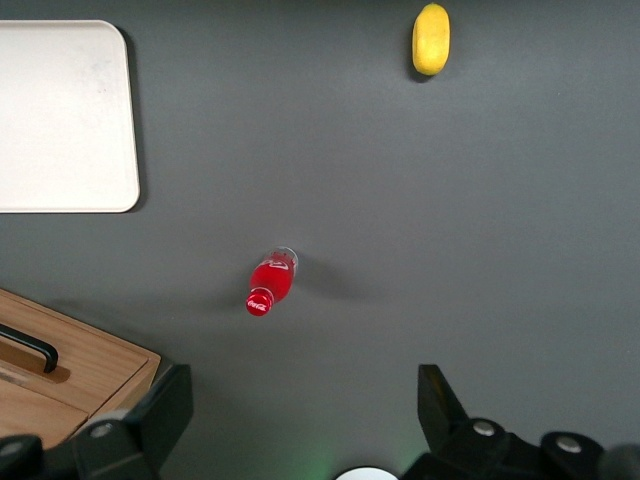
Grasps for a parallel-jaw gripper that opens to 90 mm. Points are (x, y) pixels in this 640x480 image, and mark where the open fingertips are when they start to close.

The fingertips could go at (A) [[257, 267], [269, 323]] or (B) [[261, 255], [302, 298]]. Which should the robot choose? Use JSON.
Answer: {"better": "A", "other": "misses"}

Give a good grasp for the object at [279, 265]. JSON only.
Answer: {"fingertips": [[232, 290], [294, 294]]}

